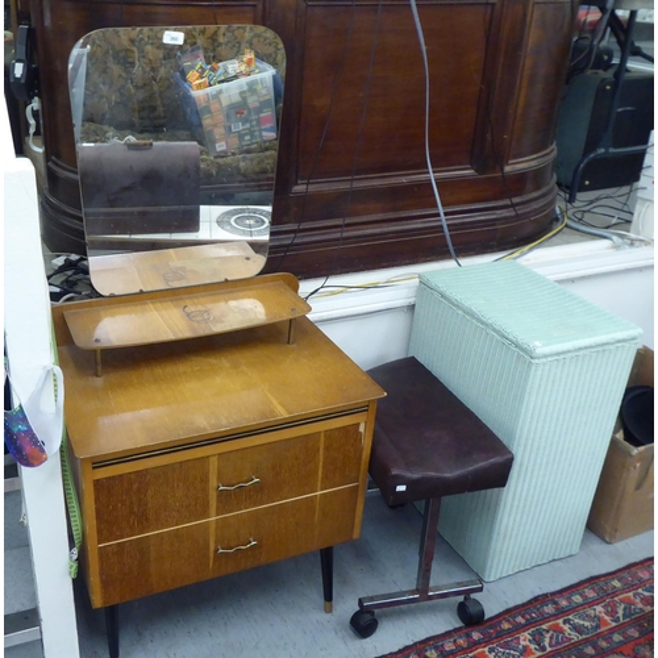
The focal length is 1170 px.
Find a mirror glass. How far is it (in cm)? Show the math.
Position in the image: (177, 151)
Endpoints: (163, 288), (187, 28)
Size in the image = √((187 - 163)² + (288 - 28)²) = 261 px
Real size ≈ 48.6 cm
Depth = focal length × real size / size in the image = 1170 × 48.6 / 261 = 217.9 cm
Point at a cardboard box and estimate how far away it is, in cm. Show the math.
Position in the image: (627, 477)
Endpoints: (616, 541), (646, 348)
Size in the image = √((646 - 616)² + (541 - 348)²) = 195 px
Real size ≈ 41.5 cm
Depth = focal length × real size / size in the image = 1170 × 41.5 / 195 = 249.0 cm
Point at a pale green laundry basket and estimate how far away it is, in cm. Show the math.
Position in the image: (525, 403)
Endpoints: (512, 261), (541, 563)
Size in the image = √((541 - 512)² + (563 - 261)²) = 303 px
Real size ≈ 59.8 cm
Depth = focal length × real size / size in the image = 1170 × 59.8 / 303 = 230.9 cm
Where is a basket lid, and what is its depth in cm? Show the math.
Position in the image: (528, 308)
Endpoints: (423, 274), (638, 340)
Size in the image = √((638 - 423)² + (340 - 274)²) = 225 px
Real size ≈ 44.4 cm
Depth = focal length × real size / size in the image = 1170 × 44.4 / 225 = 230.9 cm
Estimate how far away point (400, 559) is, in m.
2.40
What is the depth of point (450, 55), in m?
2.51
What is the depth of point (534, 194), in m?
2.83
